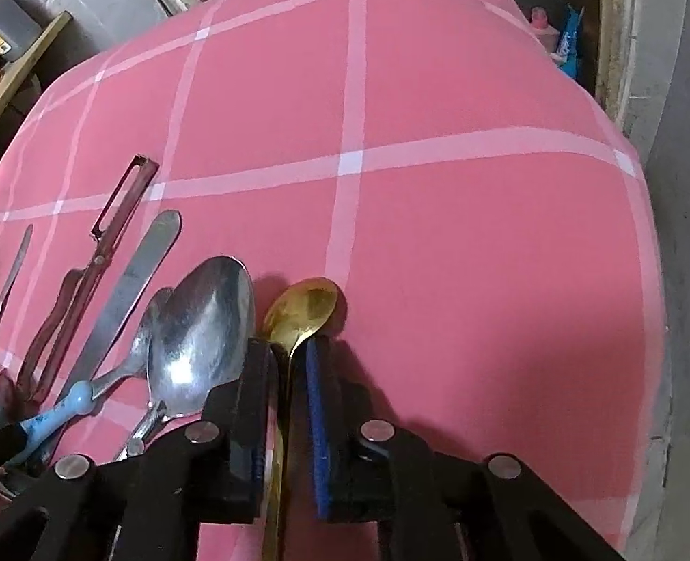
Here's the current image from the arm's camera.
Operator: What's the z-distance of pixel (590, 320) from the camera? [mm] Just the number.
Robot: 97
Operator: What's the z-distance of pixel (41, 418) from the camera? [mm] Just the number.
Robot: 151
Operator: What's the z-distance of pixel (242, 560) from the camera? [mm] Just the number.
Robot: 95
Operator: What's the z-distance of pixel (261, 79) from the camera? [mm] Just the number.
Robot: 177
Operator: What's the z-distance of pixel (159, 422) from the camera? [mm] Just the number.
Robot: 125
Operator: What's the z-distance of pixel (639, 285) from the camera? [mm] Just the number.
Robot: 97
